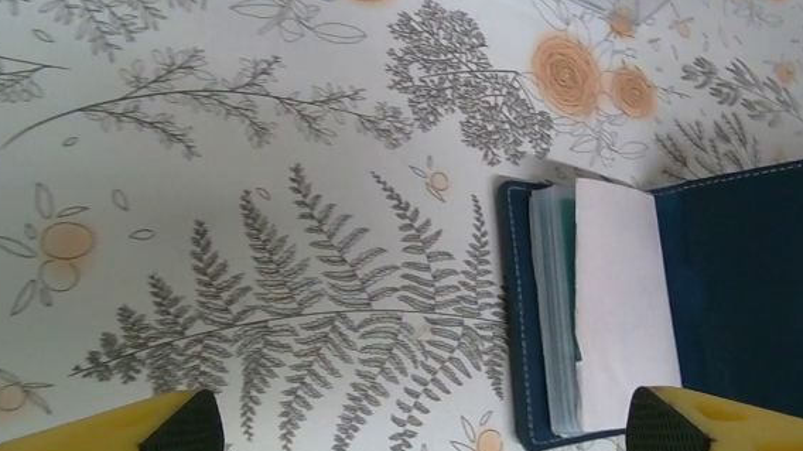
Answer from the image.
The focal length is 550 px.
Determine the left-right offset of the open card holder at column 762, row 283 from the fingertips. (Unit: m) -> 0.134 m to the right
How far ahead of the fingertips, in the direction they point, is the open card holder at column 762, row 283, in m? -> about 0.111 m
